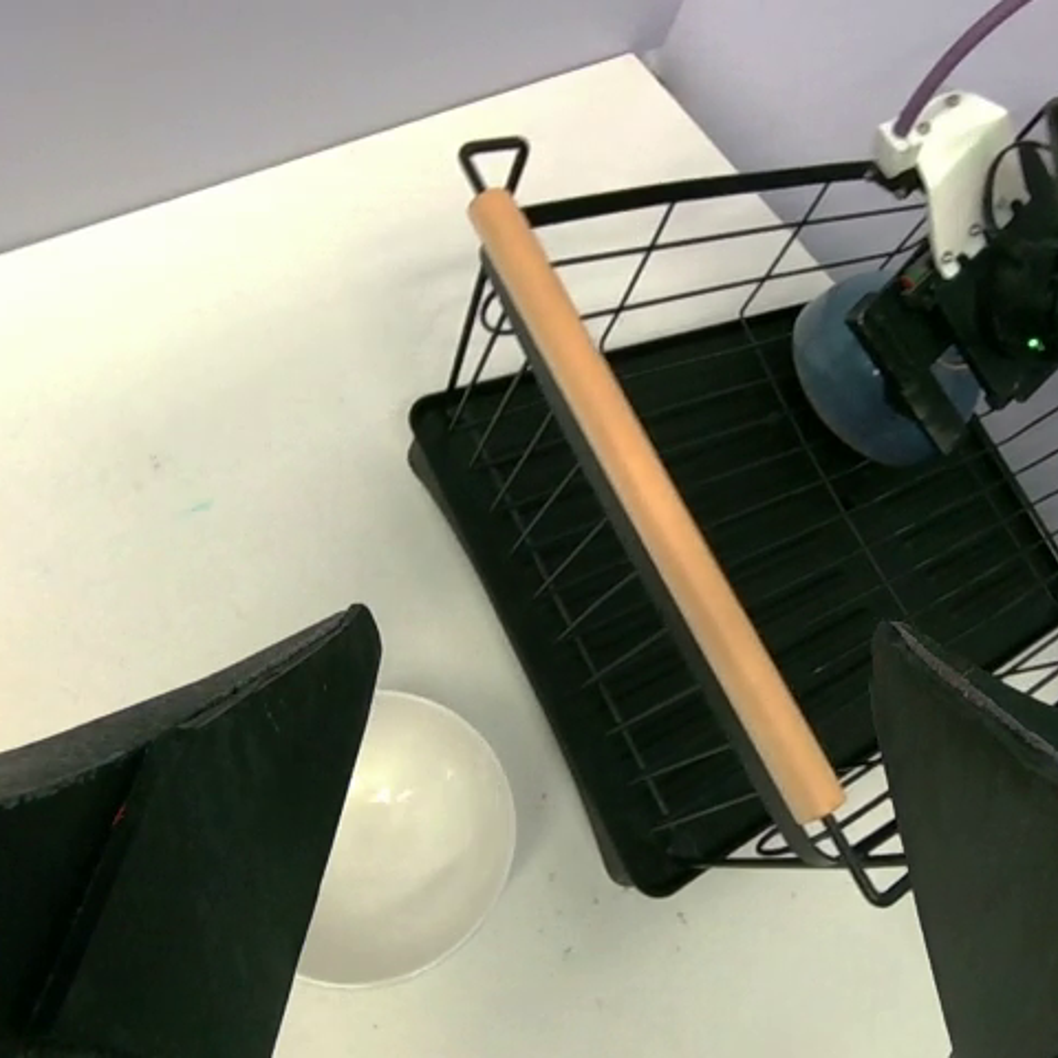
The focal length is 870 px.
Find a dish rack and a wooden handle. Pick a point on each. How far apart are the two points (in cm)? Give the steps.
Dish rack: at (691, 560), depth ≈ 28.7 cm
Wooden handle: at (627, 457), depth ≈ 29.5 cm
Offset in the image plane ≈ 4.1 cm
Depth offset = 29.5 - 28.7 = 0.8 cm
Total distance = √(offset in the image plane² + depth offset²) = √(4.1² + 0.8²) = 4.2 cm
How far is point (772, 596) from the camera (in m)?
0.54
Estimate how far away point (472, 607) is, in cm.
49.5
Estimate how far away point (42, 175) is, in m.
0.44
